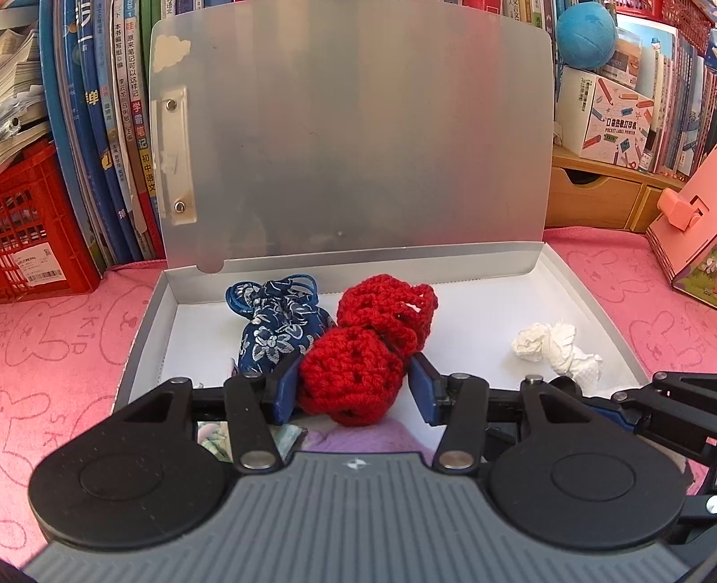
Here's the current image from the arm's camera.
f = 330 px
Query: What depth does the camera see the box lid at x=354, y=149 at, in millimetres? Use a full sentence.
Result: Looking through the camera, the box lid at x=354, y=149 is about 225 millimetres away.
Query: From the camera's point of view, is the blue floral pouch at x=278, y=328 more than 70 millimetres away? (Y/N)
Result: Y
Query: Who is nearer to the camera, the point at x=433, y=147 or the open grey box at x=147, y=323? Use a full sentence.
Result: Comparing how far the point at x=433, y=147 and the open grey box at x=147, y=323 are from the camera, the nearer is the open grey box at x=147, y=323.
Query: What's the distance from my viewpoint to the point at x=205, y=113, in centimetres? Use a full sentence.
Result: The camera sees the point at x=205, y=113 at a depth of 19.3 centimetres.
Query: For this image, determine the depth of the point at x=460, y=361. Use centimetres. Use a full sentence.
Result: The depth of the point at x=460, y=361 is 20.0 centimetres.
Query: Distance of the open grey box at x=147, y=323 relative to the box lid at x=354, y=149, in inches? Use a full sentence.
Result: From the box lid at x=354, y=149 to the open grey box at x=147, y=323 it is 7.1 inches.
